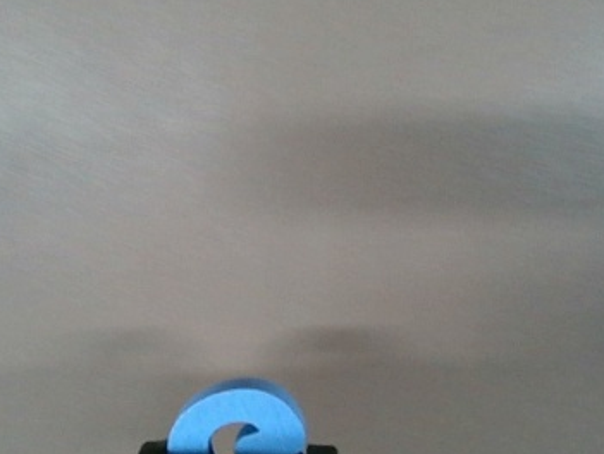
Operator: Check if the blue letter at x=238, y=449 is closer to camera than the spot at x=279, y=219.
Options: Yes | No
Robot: Yes
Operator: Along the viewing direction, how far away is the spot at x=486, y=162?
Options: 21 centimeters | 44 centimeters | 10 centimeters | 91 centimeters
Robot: 21 centimeters
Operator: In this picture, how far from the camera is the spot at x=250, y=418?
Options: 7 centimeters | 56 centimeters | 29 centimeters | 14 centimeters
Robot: 14 centimeters
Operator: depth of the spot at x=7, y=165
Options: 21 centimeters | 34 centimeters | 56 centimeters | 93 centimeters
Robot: 21 centimeters
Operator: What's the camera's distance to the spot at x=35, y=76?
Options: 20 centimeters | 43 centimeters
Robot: 20 centimeters
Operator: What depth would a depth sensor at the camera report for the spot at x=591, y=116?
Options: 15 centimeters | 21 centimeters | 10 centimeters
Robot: 21 centimeters
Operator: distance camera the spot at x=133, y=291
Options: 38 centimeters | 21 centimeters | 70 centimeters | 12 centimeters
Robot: 21 centimeters
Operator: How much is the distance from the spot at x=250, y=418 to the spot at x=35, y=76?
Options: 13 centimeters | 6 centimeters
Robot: 13 centimeters
